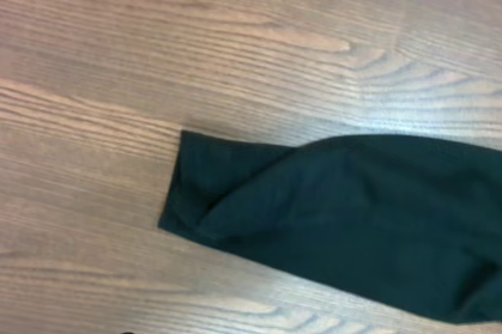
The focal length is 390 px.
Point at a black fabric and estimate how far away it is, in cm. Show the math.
Location: (446, 228)
Edges: (417, 313), (443, 141)
Size in pixels = √((443 - 417)² + (313 - 141)²) = 174 px
True size ≈ 18.7 cm
Distance from the camera = focal length · true size / size in pixels = 390 · 18.7 / 174 = 41.9 cm
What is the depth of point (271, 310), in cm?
41.5
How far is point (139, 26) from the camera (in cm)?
38.4
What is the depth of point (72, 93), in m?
0.383
